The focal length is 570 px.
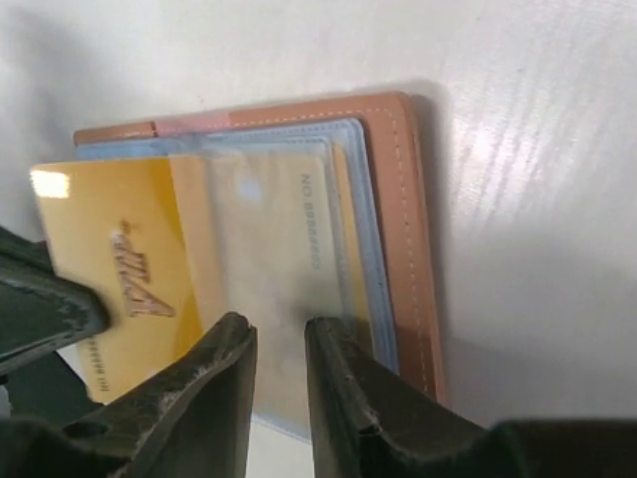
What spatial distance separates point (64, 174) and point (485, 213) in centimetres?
12.0

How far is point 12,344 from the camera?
178mm

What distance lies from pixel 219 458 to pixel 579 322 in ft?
0.246

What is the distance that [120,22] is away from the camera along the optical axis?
187mm

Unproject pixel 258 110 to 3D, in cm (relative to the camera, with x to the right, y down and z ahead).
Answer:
(-1.6, -3.4, 15.2)

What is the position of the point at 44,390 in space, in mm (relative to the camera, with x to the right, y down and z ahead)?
(-166, 92, 333)

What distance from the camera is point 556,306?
4.57 inches

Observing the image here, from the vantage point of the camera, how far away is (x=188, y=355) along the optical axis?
0.106m

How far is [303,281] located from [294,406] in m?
0.042

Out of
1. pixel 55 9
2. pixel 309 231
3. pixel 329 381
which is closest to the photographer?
pixel 329 381

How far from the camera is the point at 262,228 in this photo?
0.496ft

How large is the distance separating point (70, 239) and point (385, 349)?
0.335 ft

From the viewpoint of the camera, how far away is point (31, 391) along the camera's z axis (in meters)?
0.350

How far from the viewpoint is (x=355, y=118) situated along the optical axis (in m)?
0.129

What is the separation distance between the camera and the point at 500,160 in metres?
0.116

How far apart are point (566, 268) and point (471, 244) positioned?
0.79 inches

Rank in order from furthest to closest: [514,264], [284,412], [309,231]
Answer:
[284,412] → [309,231] → [514,264]

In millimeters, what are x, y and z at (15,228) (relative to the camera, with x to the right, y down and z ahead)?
(-165, -6, 301)

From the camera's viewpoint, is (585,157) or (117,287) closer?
(585,157)

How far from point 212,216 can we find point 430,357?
0.072 m

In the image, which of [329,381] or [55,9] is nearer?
[329,381]

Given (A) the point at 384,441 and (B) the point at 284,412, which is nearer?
(A) the point at 384,441

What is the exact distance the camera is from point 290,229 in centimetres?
14.5
